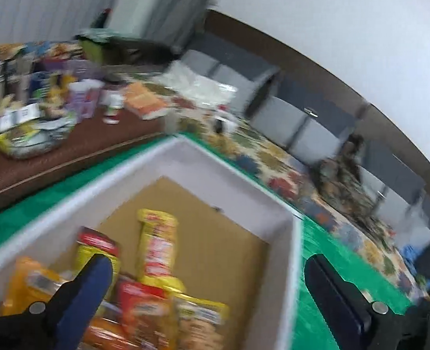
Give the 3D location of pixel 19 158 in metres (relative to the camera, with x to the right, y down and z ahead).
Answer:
(-0.449, -0.046, 0.425)

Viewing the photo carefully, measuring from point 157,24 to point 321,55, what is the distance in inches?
44.24

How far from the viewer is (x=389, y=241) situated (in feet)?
3.640

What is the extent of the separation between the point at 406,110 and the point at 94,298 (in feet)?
6.030

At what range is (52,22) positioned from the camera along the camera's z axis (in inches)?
69.66

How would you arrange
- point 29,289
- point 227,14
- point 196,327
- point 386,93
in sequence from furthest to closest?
point 227,14
point 386,93
point 196,327
point 29,289

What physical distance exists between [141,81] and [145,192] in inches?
37.65

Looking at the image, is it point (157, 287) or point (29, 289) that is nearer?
point (29, 289)

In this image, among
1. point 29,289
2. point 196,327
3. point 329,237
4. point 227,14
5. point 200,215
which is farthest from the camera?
point 227,14

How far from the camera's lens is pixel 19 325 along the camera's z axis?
0.154 ft

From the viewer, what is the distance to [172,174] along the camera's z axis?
1.739ft

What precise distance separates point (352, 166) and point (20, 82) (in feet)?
5.368

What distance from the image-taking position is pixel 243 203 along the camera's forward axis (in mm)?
504

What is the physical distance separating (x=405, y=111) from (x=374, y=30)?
583mm

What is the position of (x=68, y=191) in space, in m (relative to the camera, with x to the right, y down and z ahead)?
(-0.287, 0.031, 0.414)

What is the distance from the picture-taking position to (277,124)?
135.4 cm

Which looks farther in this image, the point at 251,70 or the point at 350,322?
the point at 251,70

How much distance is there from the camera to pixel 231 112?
1.365 metres

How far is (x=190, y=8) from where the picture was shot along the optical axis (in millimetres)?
1474

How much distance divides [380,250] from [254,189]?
99.9cm

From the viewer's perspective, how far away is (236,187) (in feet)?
1.626

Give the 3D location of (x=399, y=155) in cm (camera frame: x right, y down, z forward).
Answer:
(122.8, -14.9, 126.3)

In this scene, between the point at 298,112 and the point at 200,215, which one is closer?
the point at 200,215
